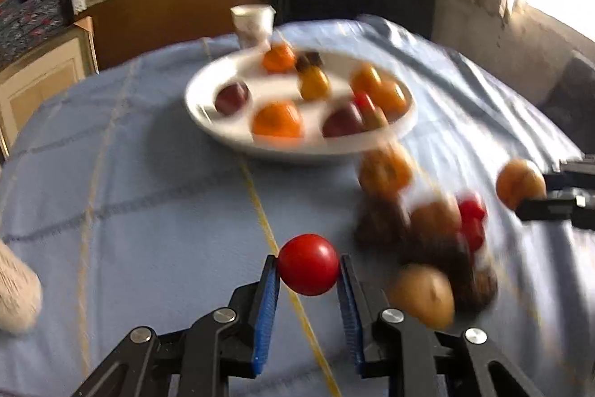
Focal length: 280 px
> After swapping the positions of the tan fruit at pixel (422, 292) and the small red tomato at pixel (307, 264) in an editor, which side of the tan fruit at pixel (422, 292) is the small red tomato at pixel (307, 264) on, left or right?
Right.
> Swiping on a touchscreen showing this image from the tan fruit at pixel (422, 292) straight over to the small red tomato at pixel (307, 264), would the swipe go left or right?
Left.
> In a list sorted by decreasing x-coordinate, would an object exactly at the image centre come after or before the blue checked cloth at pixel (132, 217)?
Before.
